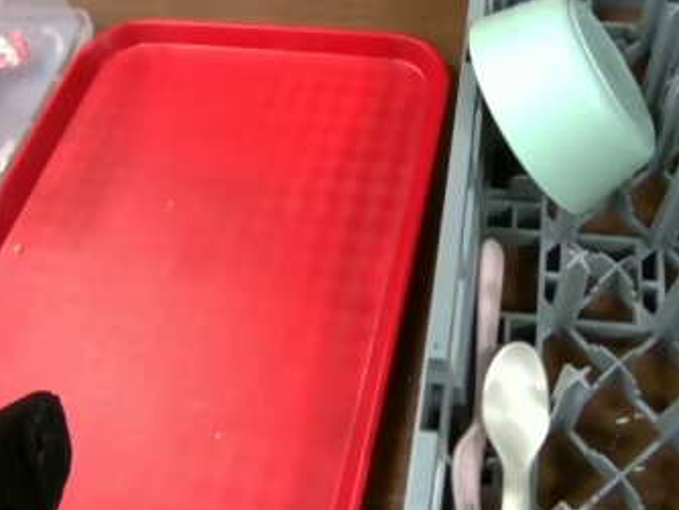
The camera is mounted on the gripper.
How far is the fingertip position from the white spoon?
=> approx. 23.5 cm
